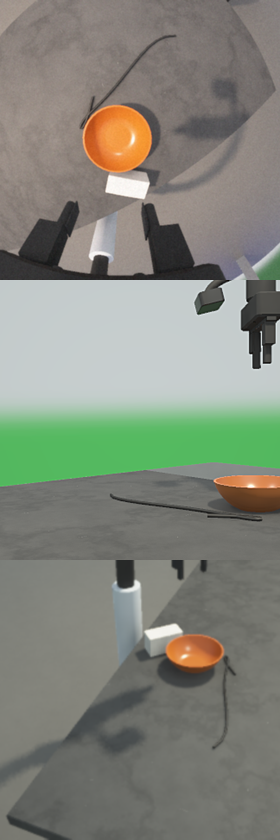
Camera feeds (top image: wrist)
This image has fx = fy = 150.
1. If you measured from the camera, how much farther would pixel (257, 219) be than the box @ (128, 184) in m?
1.061
2. Which one is deeper in the image, the bowl @ (116, 138) or pixel (141, 226)?
pixel (141, 226)
3. How far from the bowl @ (116, 138) is the box @ (128, 184) in m?
0.102
4. i need the depth for pixel (205, 96)
Use m.
0.329
